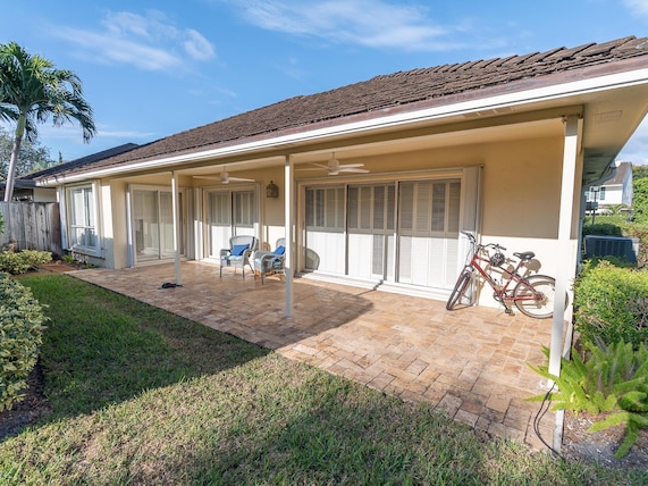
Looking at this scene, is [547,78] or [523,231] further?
[523,231]

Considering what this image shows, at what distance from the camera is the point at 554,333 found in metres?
3.14

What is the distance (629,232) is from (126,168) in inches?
649

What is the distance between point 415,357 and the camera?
12.7 ft

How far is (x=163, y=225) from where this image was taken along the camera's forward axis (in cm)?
1038

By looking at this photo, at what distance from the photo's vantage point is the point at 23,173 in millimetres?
30533

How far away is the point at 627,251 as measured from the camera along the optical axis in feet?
30.4

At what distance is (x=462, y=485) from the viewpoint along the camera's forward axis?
202 centimetres

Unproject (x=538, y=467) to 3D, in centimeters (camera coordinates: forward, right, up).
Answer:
(217, 144, -150)

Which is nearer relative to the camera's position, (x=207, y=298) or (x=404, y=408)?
(x=404, y=408)

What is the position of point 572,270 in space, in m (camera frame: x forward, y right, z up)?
(5.21, 4.01, -0.45)

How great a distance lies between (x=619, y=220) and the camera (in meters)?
16.7

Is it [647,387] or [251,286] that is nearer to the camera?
[647,387]

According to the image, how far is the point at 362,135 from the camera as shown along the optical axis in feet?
13.9

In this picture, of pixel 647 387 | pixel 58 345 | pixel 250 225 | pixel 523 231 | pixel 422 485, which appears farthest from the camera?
pixel 250 225

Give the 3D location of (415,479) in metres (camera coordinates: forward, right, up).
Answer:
(2.09, 0.59, -1.52)

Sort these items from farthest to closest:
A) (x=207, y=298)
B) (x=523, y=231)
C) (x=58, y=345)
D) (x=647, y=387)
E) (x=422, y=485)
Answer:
(x=207, y=298)
(x=523, y=231)
(x=58, y=345)
(x=647, y=387)
(x=422, y=485)

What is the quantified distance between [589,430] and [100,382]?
432cm

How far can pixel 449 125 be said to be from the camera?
3.62 metres

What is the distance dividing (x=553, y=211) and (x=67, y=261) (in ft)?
44.7

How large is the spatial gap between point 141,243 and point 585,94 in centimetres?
1073

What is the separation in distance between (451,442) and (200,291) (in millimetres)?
5809

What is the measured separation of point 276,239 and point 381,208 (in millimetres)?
3129
